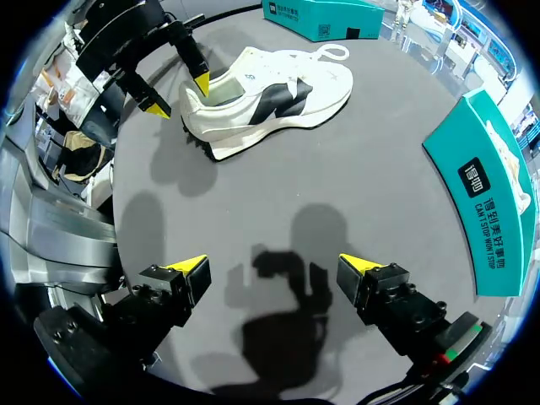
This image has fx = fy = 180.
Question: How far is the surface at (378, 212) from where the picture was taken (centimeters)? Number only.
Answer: 21.8

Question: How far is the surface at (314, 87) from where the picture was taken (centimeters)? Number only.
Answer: 22.5

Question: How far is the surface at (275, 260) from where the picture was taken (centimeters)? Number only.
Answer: 21.5

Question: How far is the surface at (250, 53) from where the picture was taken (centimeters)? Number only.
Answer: 18.9

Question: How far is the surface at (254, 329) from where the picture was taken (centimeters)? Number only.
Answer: 18.7

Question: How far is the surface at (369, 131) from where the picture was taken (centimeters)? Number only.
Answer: 25.8

